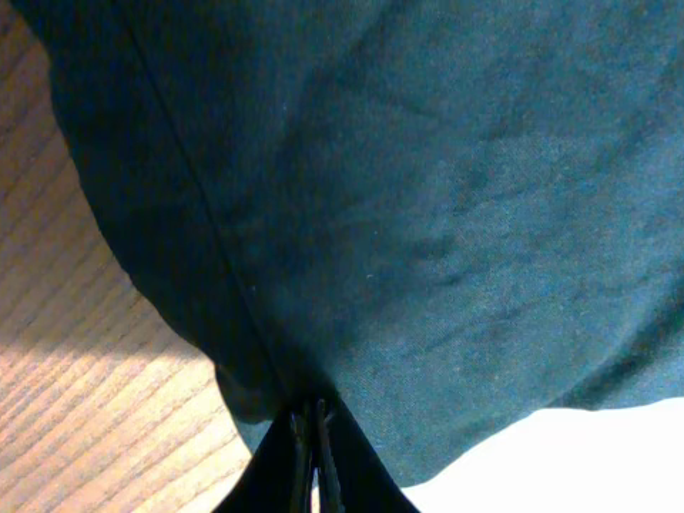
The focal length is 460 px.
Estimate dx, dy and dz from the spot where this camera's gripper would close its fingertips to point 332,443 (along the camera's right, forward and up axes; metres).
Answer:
(0.005, -0.020, 0.003)

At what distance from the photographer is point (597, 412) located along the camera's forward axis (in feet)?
0.414

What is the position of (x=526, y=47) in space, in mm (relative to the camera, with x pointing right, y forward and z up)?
(32, 82, 36)

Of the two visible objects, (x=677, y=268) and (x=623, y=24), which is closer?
(x=623, y=24)

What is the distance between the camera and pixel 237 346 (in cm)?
9.9

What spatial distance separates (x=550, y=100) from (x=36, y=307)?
11.2 cm

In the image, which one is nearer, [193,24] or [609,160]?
[193,24]

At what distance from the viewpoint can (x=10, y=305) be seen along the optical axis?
0.310 ft

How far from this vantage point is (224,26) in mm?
74

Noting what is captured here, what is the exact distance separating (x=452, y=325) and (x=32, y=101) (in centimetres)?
9.3

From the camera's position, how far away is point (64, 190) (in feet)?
0.279

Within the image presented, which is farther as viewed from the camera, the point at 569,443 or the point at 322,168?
the point at 569,443

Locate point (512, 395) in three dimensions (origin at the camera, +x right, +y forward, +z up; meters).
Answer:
(0.041, 0.115, -0.034)

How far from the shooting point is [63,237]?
0.293 ft

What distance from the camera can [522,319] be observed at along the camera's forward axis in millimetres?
107

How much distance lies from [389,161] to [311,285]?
2.9cm

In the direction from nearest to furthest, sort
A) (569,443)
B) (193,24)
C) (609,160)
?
(193,24) → (609,160) → (569,443)

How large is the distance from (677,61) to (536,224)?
37 mm

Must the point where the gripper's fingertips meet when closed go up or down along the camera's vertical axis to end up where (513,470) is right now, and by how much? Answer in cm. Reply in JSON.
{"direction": "down", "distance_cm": 2.7}

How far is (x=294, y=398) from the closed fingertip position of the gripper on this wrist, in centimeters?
1.1

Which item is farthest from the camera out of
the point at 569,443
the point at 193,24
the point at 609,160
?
the point at 569,443

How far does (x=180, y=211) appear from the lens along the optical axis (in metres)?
0.087

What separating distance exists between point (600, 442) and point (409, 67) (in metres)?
0.116

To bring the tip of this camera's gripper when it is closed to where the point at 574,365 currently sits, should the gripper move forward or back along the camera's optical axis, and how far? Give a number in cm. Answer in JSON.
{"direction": "forward", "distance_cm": 1.8}

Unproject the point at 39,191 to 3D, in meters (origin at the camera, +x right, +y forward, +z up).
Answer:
(-0.058, 0.085, 0.012)

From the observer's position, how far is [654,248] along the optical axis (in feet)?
0.340

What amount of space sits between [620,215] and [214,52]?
0.087m
